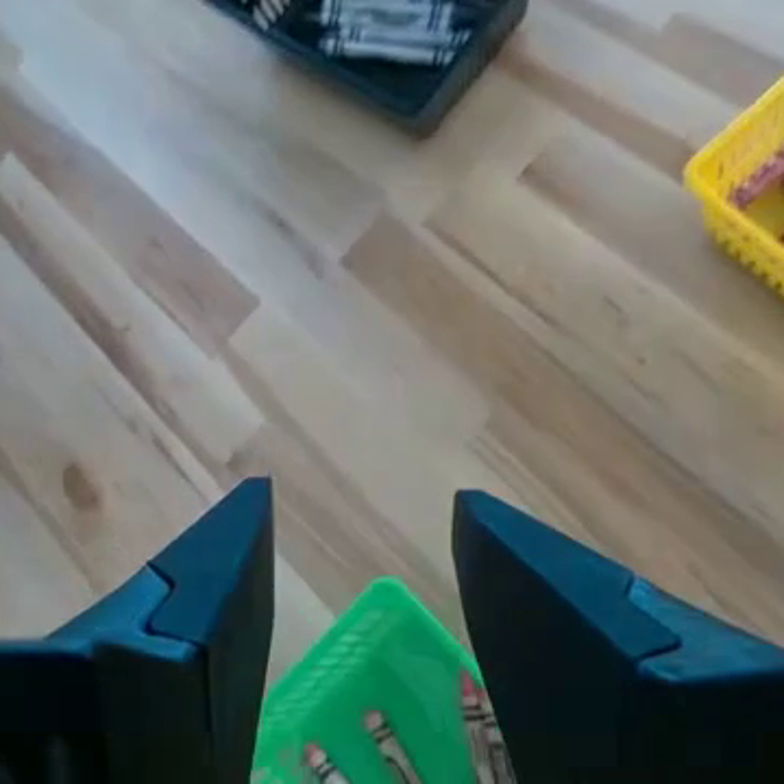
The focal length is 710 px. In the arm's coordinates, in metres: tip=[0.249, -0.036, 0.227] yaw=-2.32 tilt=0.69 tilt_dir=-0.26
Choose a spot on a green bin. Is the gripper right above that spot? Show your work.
Green bin: pixel (336, 652)
Where the gripper would land: (532, 548)
Offset right in the image: about -0.079 m
Offset up in the image: about -0.044 m
Image right, in the arm's axes = (cos(yaw), sin(yaw)) = (cos(-2.32), sin(-2.32)) = (-0.681, -0.732)
Image up, in the arm's axes = (-sin(yaw), cos(yaw)) = (0.732, -0.681)
Move = offset right * image right + offset up * image up = -0.079 * (-0.681, -0.732) + (-0.044) * (0.732, -0.681) = (0.022, 0.088) m
New position = tip + move = (0.249, -0.036) + (0.022, 0.088) = (0.271, 0.052) m
Distance to move = sqrt(0.022^2 + 0.088^2) = 0.091 m
Lined up (within 0.02 m)? 0.091 >= 0.02, so no
